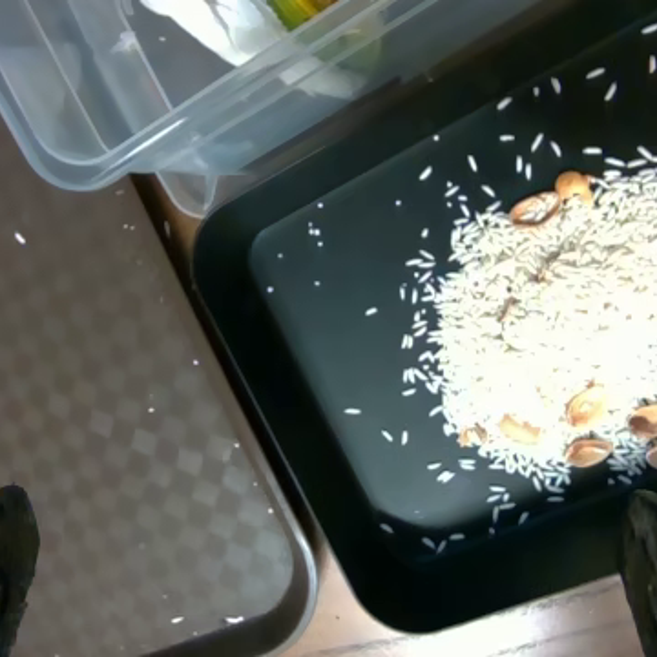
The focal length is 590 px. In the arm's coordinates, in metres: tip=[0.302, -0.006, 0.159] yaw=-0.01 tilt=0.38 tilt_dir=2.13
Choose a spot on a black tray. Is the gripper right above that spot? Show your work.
Black tray: pixel (344, 365)
Going straight down, the gripper lands at: (403, 365)
Offset right in the picture ≈ -0.026 m
Offset up in the picture ≈ -0.002 m
Picture right, in the arm's axes = (cos(yaw), sin(yaw)) = (cos(-0.01), sin(-0.01)) = (1.000, -0.010)
Picture up, in the arm's axes = (-sin(yaw), cos(yaw)) = (0.010, 1.000)
Move = offset right × picture right + offset up × picture up = -0.026 × (1.000, -0.010) + (-0.002) × (0.010, 1.000) = (-0.026, -0.002) m
Goal = tip + move = (0.302, -0.006) + (-0.026, -0.002) = (0.276, -0.008) m
Length of the move = √((-0.026)² + (-0.002)²) = 0.026 m
Lined up (within 0.02 m)? 0.026 ≥ 0.02, so no
